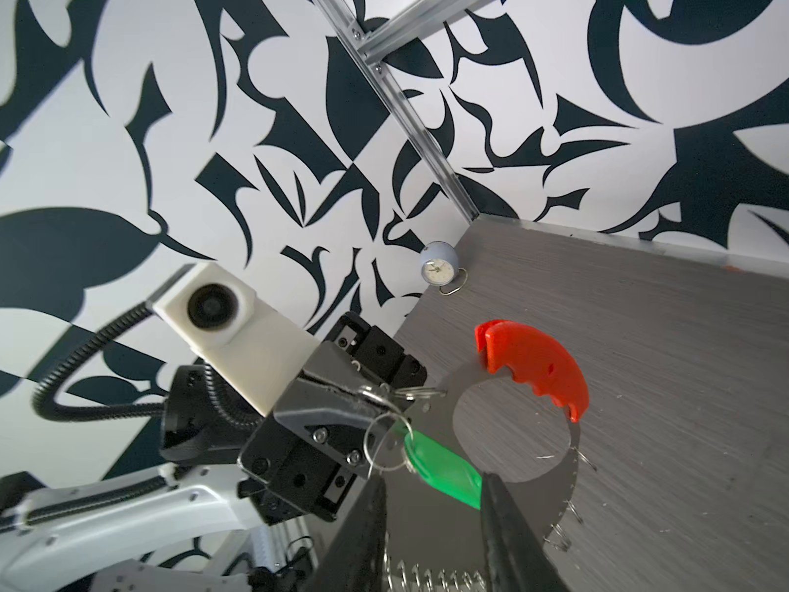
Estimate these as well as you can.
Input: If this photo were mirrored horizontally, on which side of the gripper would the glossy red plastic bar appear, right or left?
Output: left
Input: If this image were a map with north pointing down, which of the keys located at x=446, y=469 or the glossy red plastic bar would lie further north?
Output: the keys
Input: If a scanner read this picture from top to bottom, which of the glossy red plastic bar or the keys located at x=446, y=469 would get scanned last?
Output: the keys
